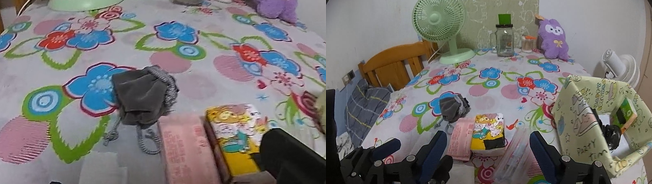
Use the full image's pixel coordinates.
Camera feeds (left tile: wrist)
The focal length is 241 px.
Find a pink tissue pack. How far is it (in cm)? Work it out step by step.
Pixel: (191, 163)
Endpoints: (164, 164), (214, 156)
Apparent size = √((214 − 164)² + (164 − 156)²) = 51 px
True size ≈ 4.0 cm
Depth = focal length × true size / apparent size = 241 × 4.0 / 51 = 18.9 cm
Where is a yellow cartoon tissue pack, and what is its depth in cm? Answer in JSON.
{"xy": [233, 140], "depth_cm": 18.2}
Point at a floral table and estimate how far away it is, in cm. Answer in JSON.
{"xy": [56, 105], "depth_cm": 23.2}
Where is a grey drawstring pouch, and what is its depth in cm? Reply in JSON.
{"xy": [144, 97], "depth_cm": 20.1}
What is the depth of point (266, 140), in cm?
9.6
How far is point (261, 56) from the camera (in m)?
0.336
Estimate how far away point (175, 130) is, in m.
0.206
